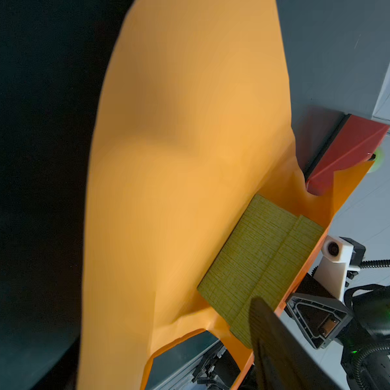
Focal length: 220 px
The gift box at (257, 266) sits 22.1 centimeters from the camera.
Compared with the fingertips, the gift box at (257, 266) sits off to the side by 7.6 centimeters right.
